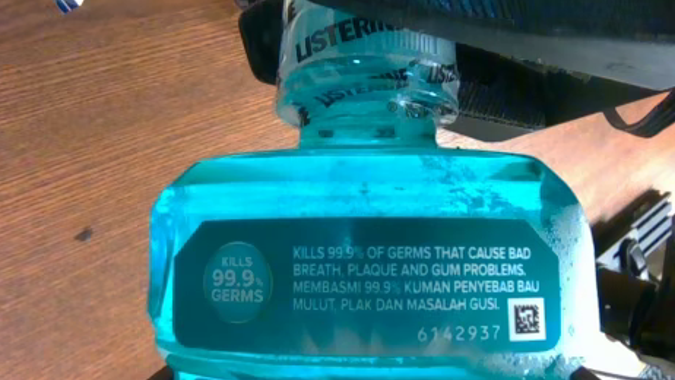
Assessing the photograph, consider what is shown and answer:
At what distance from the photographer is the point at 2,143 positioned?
232mm

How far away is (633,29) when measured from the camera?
6.9 centimetres

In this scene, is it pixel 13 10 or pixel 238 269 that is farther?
pixel 13 10

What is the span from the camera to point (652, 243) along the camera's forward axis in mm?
561

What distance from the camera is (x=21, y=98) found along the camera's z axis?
233mm

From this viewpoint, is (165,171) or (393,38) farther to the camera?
(165,171)

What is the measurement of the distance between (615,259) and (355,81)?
0.53 m

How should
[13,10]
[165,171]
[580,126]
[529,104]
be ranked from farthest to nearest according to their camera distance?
1. [580,126]
2. [165,171]
3. [13,10]
4. [529,104]

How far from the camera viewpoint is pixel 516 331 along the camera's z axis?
6.6cm

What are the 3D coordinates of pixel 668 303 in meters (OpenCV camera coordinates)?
(0.290, 0.099, 0.389)

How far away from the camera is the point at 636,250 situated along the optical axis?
50.9cm

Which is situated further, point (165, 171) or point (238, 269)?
point (165, 171)

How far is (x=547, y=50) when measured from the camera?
0.07 m

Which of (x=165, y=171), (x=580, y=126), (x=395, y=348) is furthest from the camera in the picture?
(x=580, y=126)

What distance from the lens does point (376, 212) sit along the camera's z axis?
2.69 inches

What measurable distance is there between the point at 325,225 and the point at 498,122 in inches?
2.93

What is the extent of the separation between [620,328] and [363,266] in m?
0.46

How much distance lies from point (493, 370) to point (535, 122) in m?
0.08

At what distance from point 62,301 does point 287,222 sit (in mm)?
235

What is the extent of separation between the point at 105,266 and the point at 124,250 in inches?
0.49

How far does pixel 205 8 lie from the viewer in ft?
0.88

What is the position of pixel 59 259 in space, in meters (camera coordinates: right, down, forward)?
(-0.141, 0.036, 0.250)

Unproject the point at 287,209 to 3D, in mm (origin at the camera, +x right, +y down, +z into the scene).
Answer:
(-7, 3, 70)
